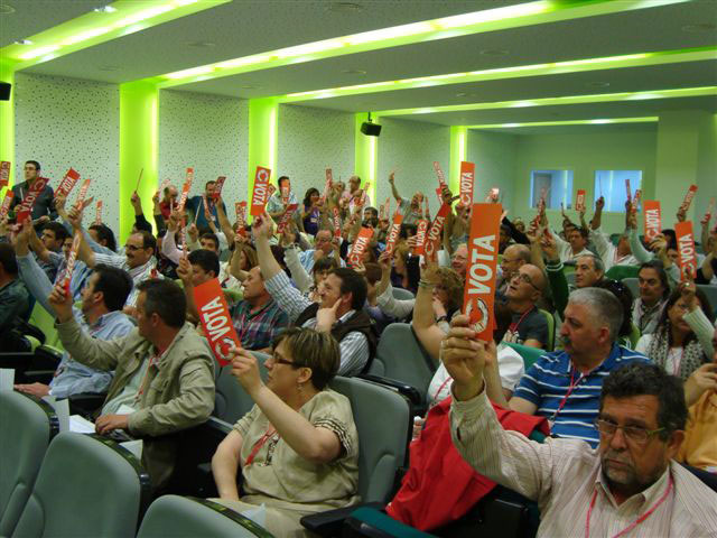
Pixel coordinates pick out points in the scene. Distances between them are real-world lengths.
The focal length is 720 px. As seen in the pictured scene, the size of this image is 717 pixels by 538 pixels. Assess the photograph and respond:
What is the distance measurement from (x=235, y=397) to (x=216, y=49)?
647 cm

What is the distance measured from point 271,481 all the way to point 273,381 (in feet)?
1.05

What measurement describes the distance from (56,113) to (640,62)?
8.31 meters

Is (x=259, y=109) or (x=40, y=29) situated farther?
(x=259, y=109)

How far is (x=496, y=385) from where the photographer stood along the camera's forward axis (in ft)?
7.39

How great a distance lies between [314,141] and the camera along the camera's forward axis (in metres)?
14.3

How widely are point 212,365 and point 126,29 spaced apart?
6145mm

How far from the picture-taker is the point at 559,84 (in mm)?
10492

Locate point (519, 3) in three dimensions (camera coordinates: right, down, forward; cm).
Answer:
(142, -234, 631)

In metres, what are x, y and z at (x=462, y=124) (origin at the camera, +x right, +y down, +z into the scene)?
(2.45, -3.41, 16.92)

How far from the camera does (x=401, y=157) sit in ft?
53.1

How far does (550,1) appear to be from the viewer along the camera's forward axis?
677 cm

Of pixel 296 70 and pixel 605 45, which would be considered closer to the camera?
pixel 605 45

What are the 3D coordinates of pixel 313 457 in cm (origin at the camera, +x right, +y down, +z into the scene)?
(-14, 57, 214)

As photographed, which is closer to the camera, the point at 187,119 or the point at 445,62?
the point at 445,62

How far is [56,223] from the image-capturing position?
602cm

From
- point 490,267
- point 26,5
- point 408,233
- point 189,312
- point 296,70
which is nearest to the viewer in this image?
point 490,267

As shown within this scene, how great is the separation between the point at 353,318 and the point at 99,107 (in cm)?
929

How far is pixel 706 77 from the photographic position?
9695 millimetres

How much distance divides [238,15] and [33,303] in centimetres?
361

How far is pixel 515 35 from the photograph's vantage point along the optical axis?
734 cm

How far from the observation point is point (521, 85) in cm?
1066

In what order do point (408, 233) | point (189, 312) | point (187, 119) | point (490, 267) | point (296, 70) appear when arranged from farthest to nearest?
point (187, 119) → point (296, 70) → point (408, 233) → point (189, 312) → point (490, 267)
